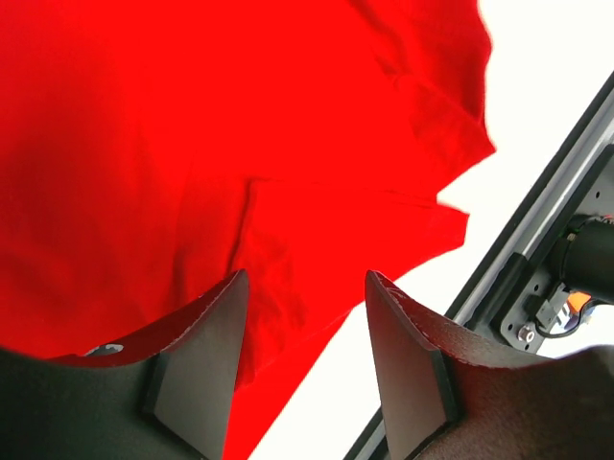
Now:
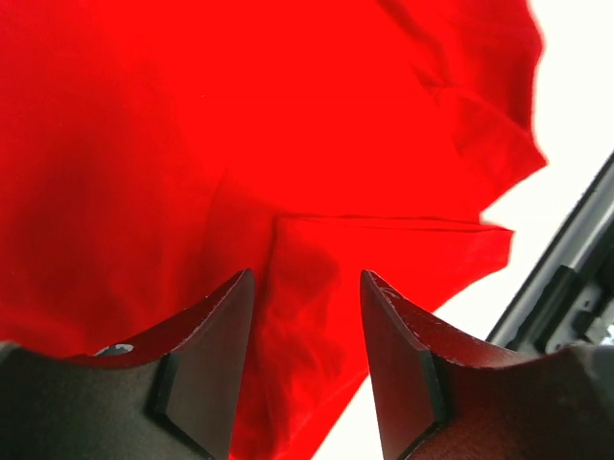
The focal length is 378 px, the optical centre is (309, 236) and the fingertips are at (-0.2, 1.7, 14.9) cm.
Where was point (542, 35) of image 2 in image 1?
[490, 36]
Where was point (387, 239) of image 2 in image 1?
[348, 208]
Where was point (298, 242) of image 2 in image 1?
[268, 205]
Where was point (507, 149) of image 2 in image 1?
[459, 135]
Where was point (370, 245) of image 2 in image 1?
[333, 213]
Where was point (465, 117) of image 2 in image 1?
[421, 103]
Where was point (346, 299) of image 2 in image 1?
[311, 261]
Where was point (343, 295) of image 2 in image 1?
[308, 257]
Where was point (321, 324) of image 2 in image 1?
[289, 279]
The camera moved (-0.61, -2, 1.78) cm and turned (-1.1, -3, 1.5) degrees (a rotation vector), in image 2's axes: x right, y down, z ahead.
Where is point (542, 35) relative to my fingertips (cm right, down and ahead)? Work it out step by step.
Same point in image 1: (490, 36)
Lens distortion: small
With the camera's turn undone = (490, 36) rotated by (1.1, 3, -1.5) degrees = (511, 16)
Disparity in x = 511 - 542 = -31 px
Pixels from centre = 511 - 309 = 202 px
Depth = (focal length * move right - pixels from centre * move ahead) / disparity = (378 * (-0.61) - 202 * 1.78) / (-31) = (-230.58 - 359.56) / (-31) = -590.14 / (-31) = 19.0 cm
Right of the camera ≈ 11.9 cm
Down from the camera ≈ -10.2 cm
From the fingertips = (right, down, depth) - fingertips = (11.9, -10.2, 19.0) - (-0.2, 1.7, 14.9) = (12.1, -11.9, 4.1) cm
Would the fingertips close on that exact spot? no
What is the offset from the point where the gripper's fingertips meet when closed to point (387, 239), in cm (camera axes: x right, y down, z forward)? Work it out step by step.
Same point in image 1: (348, 208)
Lens distortion: small
With the camera's turn undone = (348, 208) rotated by (1.1, 3, -1.5) degrees = (367, 199)
Disparity in y = 199 - 239 = -40 px
Pixels from centre = 199 - 236 = -37 px
Depth = (focal length * move down - pixels from centre * move ahead) / disparity = (378 * (-2) - (-37) * 1.78) / (-40) = (-756 - (-65.86)) / (-40) = -690.14 / (-40) = 17.3 cm
Right of the camera = (x - centre x) * depth / focal length = (387 - 309) * 17.3 / 378 = 3.6 cm
Down from the camera = (y - centre y) * depth / focal length = (239 - 236) * 17.3 / 378 = 0.1 cm
From the fingertips = (right, down, depth) - fingertips = (3.6, 0.1, 17.3) - (-0.2, 1.7, 14.9) = (3.8, -1.6, 2.4) cm
Would the fingertips close on that exact spot? no
